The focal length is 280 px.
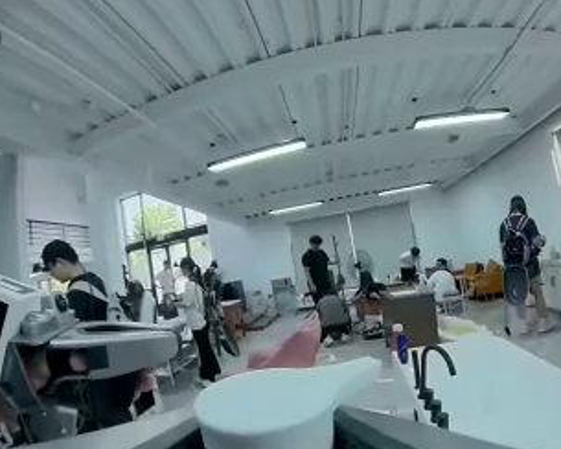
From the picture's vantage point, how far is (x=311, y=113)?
9.962ft

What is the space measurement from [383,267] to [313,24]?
5.042m

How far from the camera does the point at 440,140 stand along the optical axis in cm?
401.3

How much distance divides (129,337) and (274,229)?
5.789 meters

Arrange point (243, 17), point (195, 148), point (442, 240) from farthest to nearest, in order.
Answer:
1. point (442, 240)
2. point (195, 148)
3. point (243, 17)

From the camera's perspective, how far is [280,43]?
197.5 cm

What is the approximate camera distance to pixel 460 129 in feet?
11.735

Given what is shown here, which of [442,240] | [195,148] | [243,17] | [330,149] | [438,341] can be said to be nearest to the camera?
[243,17]

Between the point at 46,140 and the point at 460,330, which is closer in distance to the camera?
the point at 46,140

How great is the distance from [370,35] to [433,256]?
16.660 feet

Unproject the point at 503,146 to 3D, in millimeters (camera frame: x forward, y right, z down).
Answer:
(4138, 3914, -1511)

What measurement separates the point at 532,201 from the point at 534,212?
0.585 feet

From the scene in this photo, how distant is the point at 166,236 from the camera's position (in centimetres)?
625.4

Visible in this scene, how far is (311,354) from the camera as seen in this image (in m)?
1.665

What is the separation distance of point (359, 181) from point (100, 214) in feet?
14.703

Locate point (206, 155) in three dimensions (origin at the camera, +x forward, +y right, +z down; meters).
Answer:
(3.537, -0.950, -0.912)

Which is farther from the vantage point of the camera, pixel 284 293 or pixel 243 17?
pixel 284 293

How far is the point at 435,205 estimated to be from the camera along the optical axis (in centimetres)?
576.9

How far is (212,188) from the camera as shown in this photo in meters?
4.711

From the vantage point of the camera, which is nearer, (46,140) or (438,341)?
(46,140)

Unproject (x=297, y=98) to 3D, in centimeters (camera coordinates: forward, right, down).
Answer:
(272.1, 16.6, -127.7)

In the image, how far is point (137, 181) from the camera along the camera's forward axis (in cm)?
339.1

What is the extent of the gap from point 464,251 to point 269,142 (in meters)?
4.993
